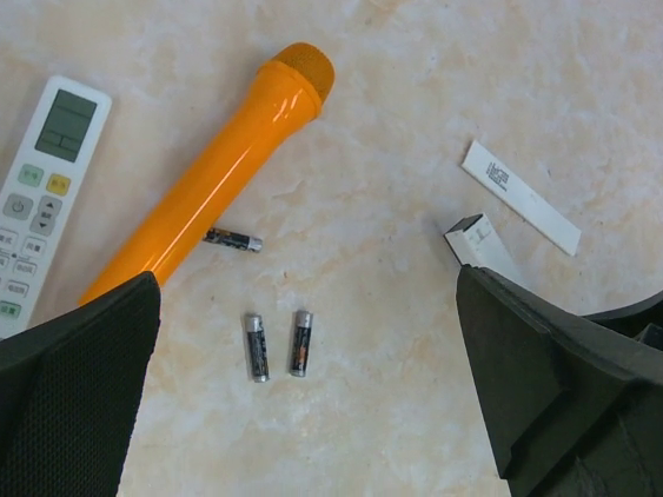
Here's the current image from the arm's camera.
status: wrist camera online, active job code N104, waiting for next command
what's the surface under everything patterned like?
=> mottled beige, like marble or stone
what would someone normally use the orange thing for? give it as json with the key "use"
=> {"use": "picking up someone's voice when singing or speaking"}
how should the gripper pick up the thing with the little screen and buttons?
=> by its sides, avoiding the buttons
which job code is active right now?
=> the active job code is N104.
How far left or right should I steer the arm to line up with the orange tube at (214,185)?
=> Left by 0.060 meters
